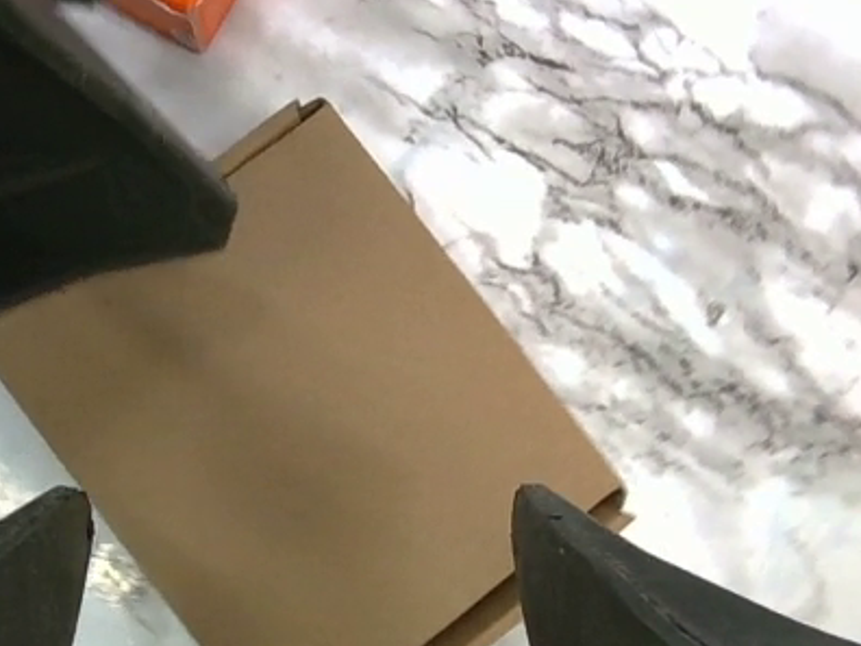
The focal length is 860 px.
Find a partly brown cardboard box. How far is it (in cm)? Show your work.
Position in the image: (298, 418)
Endpoints: (151, 576), (492, 317)
Apparent span = sqrt((492 - 151)**2 + (576 - 317)**2) = 428 px
True span ~ 10.5 cm
Distance = focal length * true span / apparent span = 860 * 10.5 / 428 = 21.1 cm
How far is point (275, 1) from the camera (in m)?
0.244
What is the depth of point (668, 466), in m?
0.239
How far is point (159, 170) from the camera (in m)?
0.134
